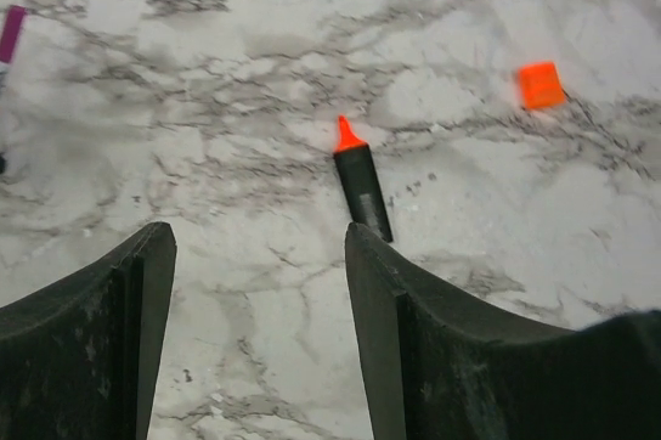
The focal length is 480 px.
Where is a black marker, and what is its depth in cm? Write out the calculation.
Position in the image: (354, 162)
Edge pixels: (343, 184), (377, 175)
Apparent size = √((377 - 343)² + (184 - 175)²) = 35 px
Physical size ≈ 2.5 cm
Depth = focal length × physical size / apparent size = 480 × 2.5 / 35 = 34.3 cm
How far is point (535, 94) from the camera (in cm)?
34.6
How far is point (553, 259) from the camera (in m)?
0.337
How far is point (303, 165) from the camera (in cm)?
36.3
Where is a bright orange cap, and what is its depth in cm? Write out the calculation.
Position in the image: (537, 79)
Edge pixels: (537, 63), (545, 107)
Apparent size = √((545 - 537)² + (107 - 63)²) = 45 px
Physical size ≈ 3.3 cm
Depth = focal length × physical size / apparent size = 480 × 3.3 / 45 = 35.2 cm
